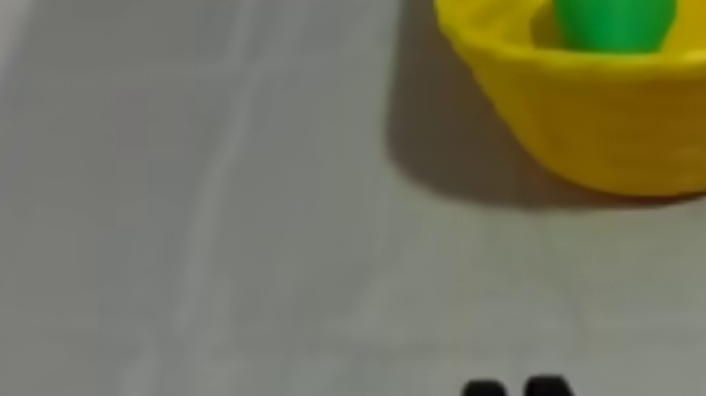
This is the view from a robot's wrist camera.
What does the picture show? A yellow basket-like container with a green object in it sits on a wrinkled grey cloth, with two dark gripper tips at the bottom edge.
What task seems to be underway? The gripper seems to be putting a green object into a yellow container or taking it out.
Given 0.1 meters, is the basket near x=667, y=115 nearer the camera than that? Answer yes or no. No
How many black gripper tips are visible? Two gripper tips.
